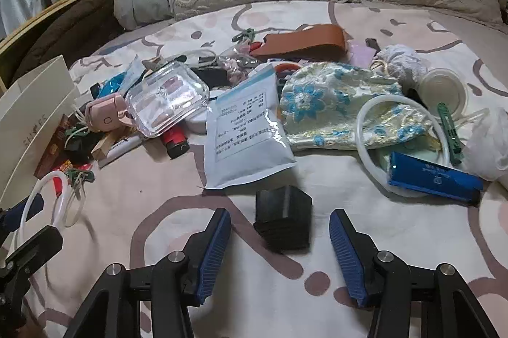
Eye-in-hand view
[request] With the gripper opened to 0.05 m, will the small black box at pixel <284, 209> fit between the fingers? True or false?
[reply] True.
